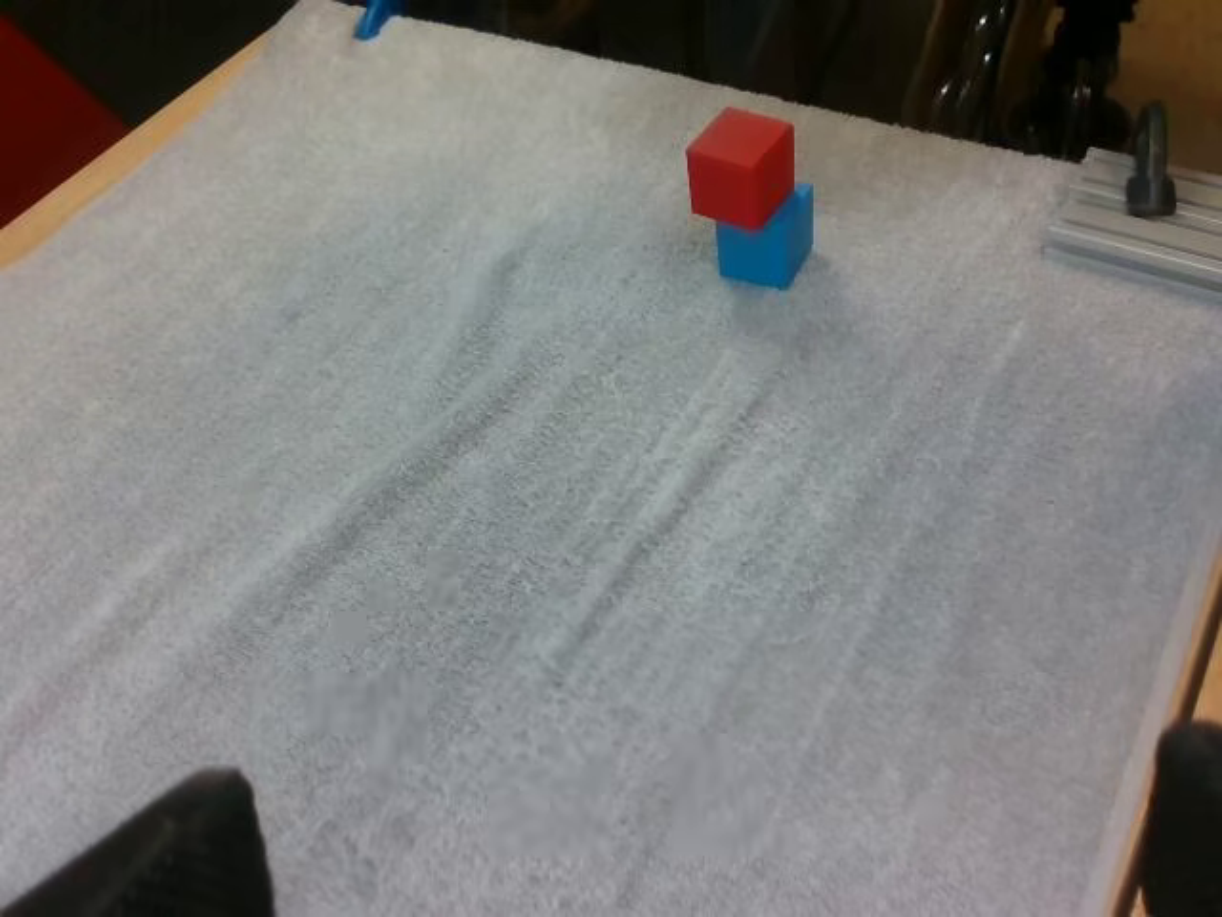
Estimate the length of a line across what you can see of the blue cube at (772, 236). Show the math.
Physical size ≈ 4.9 cm
Edges: (716, 236), (812, 236)
Size in pixels = 812 - 716 = 96 px
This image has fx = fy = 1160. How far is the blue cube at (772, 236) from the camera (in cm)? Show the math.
Depth = focal length * physical size / size in pixels = 1160 * 4.9 / 96 = 59.2 cm
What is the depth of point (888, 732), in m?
0.411
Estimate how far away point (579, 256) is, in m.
0.618
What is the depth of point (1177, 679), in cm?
41.2
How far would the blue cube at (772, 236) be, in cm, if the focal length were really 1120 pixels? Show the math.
Depth = focal length * physical size / size in pixels = 1120 * 4.9 / 96 = 57.2 cm
